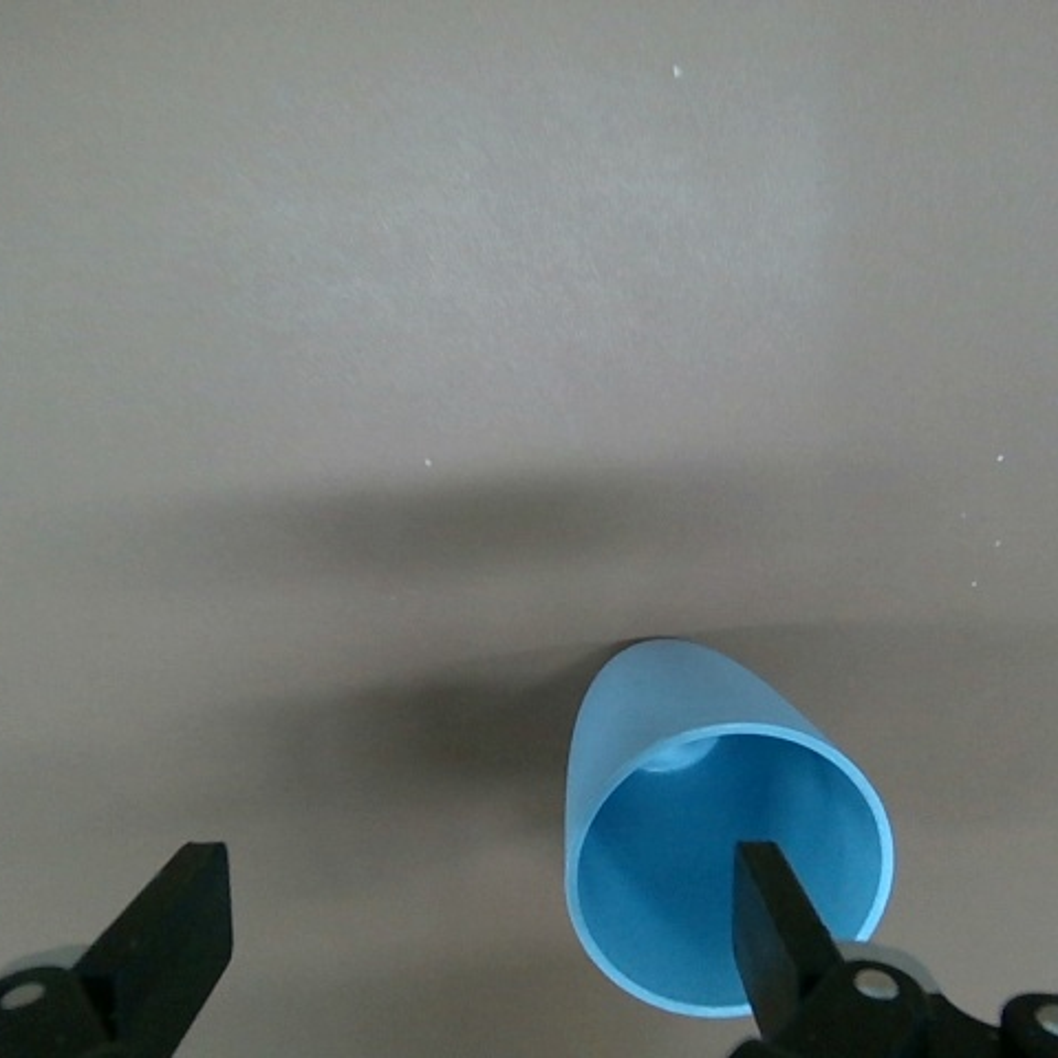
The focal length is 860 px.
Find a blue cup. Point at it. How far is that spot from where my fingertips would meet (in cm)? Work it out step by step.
Where the fingertips would meet: at (484, 861), depth ≈ 16.4 cm
Blue cup: at (695, 761), depth ≈ 30.2 cm
Ahead = object depth − fingertip depth = 30.2 − 16.4 = 13.8 cm
Right of the fingertips ≈ 6.6 cm
Down from the fingertips ≈ 1.7 cm
Total distance = √(ahead² + right² + down²) = √(13.8² + 6.6² + 1.7²) = 15.4 cm
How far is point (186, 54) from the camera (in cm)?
24.6
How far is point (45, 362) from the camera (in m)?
0.265
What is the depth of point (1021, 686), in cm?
30.0
